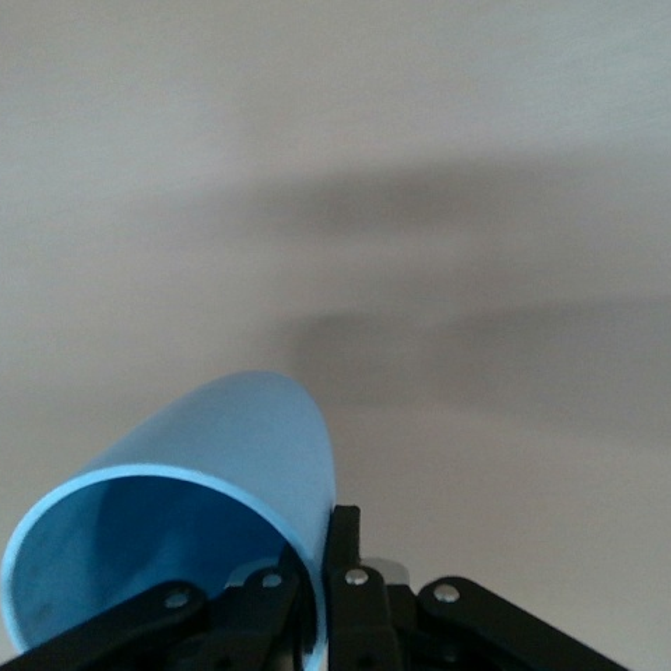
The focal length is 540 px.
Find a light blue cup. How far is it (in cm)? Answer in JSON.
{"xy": [199, 499], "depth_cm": 20.7}
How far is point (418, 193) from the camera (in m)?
0.27
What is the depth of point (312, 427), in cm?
18.6
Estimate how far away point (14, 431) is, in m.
0.43
